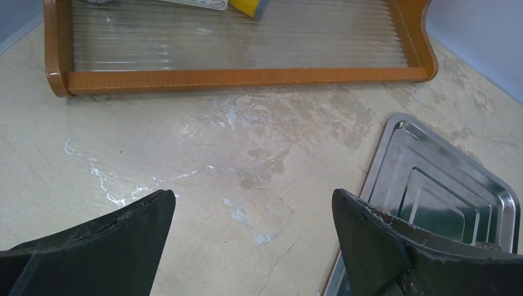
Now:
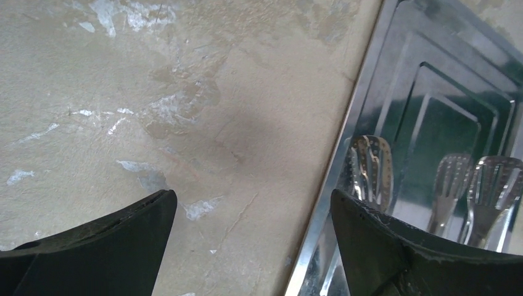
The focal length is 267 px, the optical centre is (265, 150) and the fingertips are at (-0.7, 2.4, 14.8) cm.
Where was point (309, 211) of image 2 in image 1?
[335, 257]
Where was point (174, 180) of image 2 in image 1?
[250, 216]
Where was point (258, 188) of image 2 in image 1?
[301, 232]
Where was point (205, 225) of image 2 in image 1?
[264, 251]
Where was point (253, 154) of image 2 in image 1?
[300, 209]
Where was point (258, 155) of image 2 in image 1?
[303, 210]
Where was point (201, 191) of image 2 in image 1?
[266, 227]
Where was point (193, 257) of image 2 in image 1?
[254, 273]
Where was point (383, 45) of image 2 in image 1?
[386, 153]
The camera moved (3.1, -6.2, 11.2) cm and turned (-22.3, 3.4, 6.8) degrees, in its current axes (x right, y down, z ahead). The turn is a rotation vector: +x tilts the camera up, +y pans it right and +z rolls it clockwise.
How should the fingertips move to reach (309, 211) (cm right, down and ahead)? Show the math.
Match in image 1: (335, 257)
Lens distortion: small
With the camera's turn undone = (335, 257) rotated by (22.3, -3.4, -6.8) degrees = (319, 140)
Parallax in y = 140 - 211 = -71 px
Pixels from centre = 140 - 150 = -10 px
Depth = (focal length × move down - pixels from centre × move ahead) / parallax = (267 × (-6.2) - (-10) × 11.2) / (-71) = (-1655.4 - (-112)) / (-71) = -1543.4 / (-71) = 21.7 cm
Right of the camera = (x - centre x) × depth / focal length = (309 - 265) × 21.7 / 267 = 3.6 cm
Down from the camera = (y - centre y) × depth / focal length = (211 - 150) × 21.7 / 267 = 5.0 cm
From the fingertips = (right, down, depth) - fingertips = (3.6, 5.0, 21.7) - (-0.7, 2.4, 14.8) = (4.3, 2.6, 6.9) cm
If I closed now, would that point be between the fingertips? no
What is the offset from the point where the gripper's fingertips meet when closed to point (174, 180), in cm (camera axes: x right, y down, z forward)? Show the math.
Match in image 1: (250, 216)
Lens distortion: small
With the camera's turn undone = (250, 216) rotated by (22.3, -3.4, -6.8) degrees = (236, 113)
Parallax in y = 113 - 180 = -67 px
Pixels from centre = 113 - 150 = -37 px
Depth = (focal length × move down - pixels from centre × move ahead) / parallax = (267 × (-6.2) - (-37) × 11.2) / (-67) = (-1655.4 - (-414.4)) / (-67) = -1241 / (-67) = 18.5 cm
Right of the camera = (x - centre x) × depth / focal length = (174 - 265) × 18.5 / 267 = -6.3 cm
Down from the camera = (y - centre y) × depth / focal length = (180 - 150) × 18.5 / 267 = 2.1 cm
From the fingertips = (right, down, depth) - fingertips = (-6.3, 2.1, 18.5) - (-0.7, 2.4, 14.8) = (-5.6, -0.3, 3.7) cm
If I closed now, would that point be between the fingertips? no
